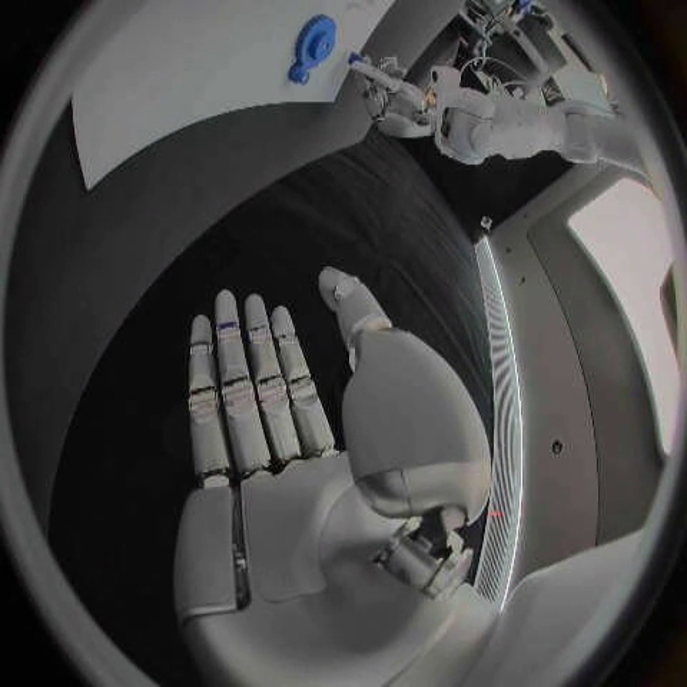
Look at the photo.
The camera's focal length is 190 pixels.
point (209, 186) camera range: 18.7 cm
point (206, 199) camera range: 19.9 cm
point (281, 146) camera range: 26.5 cm
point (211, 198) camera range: 20.5 cm
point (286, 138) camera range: 25.8 cm
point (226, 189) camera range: 22.5 cm
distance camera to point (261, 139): 20.8 cm
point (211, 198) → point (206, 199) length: 0.8 cm
